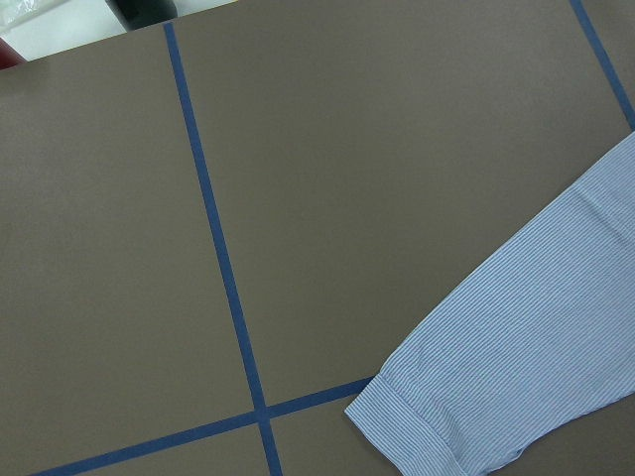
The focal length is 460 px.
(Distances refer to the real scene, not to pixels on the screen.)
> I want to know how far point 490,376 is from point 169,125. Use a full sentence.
The real-world distance between point 490,376 and point 169,125 is approximately 0.375 m.
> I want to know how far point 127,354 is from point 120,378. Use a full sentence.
The real-world distance between point 127,354 and point 120,378 is approximately 0.021 m.
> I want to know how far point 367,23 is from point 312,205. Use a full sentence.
The real-world distance between point 367,23 and point 312,205 is approximately 0.198 m.
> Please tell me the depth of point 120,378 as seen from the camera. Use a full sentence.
From the viewpoint of this photo, point 120,378 is 0.406 m away.
